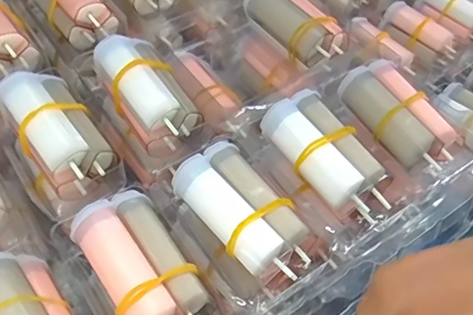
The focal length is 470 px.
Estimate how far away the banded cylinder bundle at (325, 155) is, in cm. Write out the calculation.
Endpoints: (278, 101), (388, 210)
Actual size: about 7.6 cm
Size in the image = sqrt((388 - 278)^2 + (210 - 101)^2) = 155 px
Depth = focal length * actual size / size in the image = 470 * 7.6 / 155 = 23.0 cm
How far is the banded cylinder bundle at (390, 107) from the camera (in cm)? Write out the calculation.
Endpoints: (351, 70), (438, 169)
Actual size: about 7.0 cm
Size in the image = sqrt((438 - 351)^2 + (169 - 70)^2) = 132 px
Depth = focal length * actual size / size in the image = 470 * 7.0 / 132 = 24.9 cm
